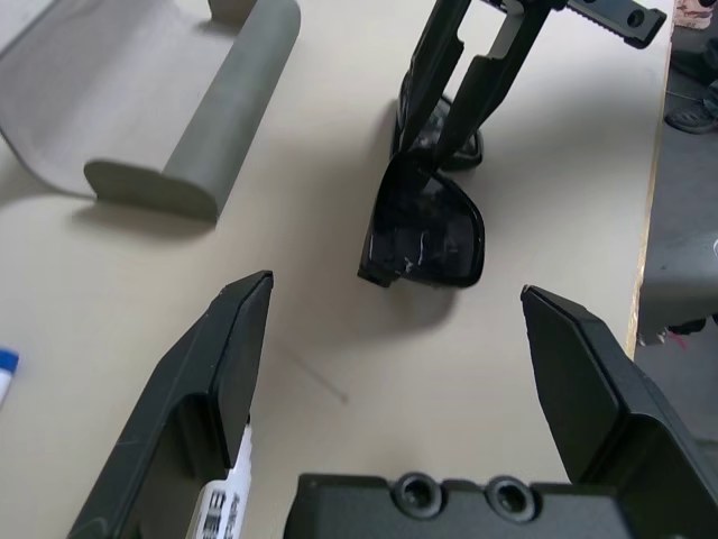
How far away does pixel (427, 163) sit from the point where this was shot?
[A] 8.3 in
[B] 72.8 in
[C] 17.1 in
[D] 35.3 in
[A] 8.3 in
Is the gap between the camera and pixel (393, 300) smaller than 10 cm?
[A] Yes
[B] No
[B] No
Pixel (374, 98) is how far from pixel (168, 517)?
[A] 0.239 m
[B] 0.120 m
[A] 0.239 m
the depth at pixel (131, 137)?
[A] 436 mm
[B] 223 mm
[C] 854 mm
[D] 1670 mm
[B] 223 mm
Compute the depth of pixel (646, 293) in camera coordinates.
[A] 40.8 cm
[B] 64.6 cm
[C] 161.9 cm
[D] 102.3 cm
[A] 40.8 cm
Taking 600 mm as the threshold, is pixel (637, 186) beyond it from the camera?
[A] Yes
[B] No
[B] No
